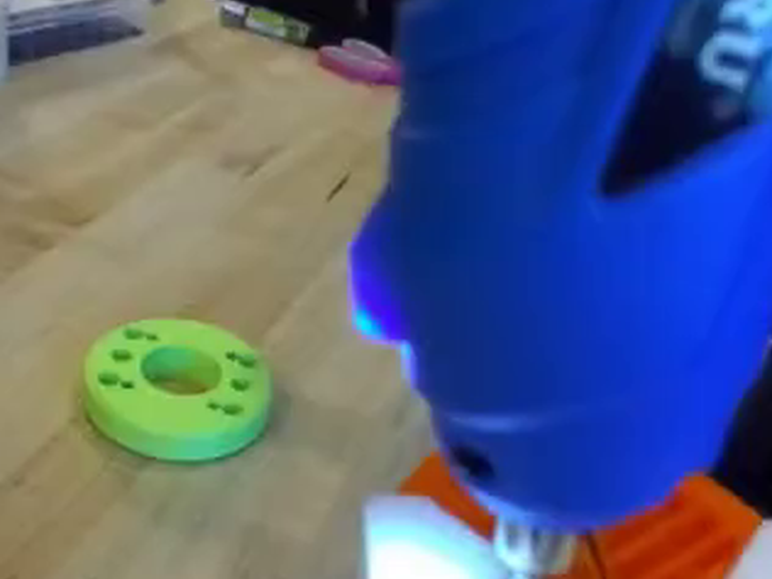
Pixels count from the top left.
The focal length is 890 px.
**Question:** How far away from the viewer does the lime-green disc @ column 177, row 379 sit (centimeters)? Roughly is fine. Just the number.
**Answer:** 43

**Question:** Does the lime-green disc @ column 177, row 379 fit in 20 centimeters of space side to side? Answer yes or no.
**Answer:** Yes.

